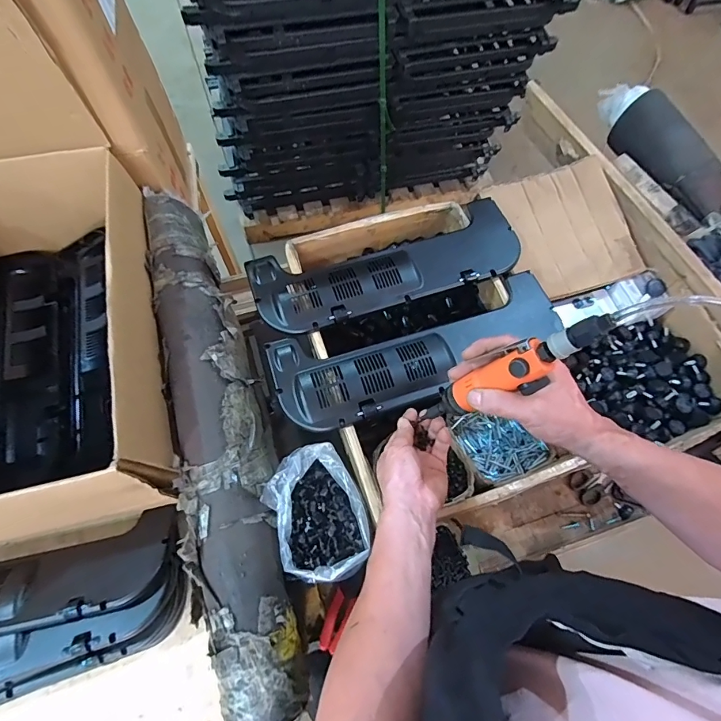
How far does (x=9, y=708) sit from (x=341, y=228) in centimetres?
92.7

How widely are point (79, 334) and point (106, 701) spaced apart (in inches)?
23.57

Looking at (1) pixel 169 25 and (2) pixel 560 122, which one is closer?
(2) pixel 560 122

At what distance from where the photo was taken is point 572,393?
42.4 centimetres

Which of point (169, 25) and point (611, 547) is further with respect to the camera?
point (169, 25)

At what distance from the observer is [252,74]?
115.7cm

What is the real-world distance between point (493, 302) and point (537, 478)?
0.317 meters

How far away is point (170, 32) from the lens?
182.8 cm

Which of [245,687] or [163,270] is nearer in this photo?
[245,687]

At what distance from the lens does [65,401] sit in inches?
28.56

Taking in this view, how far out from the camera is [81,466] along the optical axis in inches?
27.20

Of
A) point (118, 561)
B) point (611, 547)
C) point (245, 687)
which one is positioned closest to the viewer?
point (245, 687)

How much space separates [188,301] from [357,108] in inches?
40.66

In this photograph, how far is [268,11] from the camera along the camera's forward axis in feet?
3.405

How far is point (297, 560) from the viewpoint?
0.585 metres

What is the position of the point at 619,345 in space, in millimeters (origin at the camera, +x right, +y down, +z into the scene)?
(501, -30, 802)

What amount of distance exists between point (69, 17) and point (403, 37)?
0.908 meters

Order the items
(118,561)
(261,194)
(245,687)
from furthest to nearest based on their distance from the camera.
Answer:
(261,194) > (118,561) > (245,687)

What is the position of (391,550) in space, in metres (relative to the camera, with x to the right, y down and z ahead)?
(0.033, 0.205, 0.447)

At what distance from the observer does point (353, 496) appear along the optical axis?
1.925 feet

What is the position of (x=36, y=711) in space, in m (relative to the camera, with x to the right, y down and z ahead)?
(-0.497, 0.538, 0.635)

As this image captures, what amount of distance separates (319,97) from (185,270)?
0.907m

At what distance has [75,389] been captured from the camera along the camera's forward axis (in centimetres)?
70.6
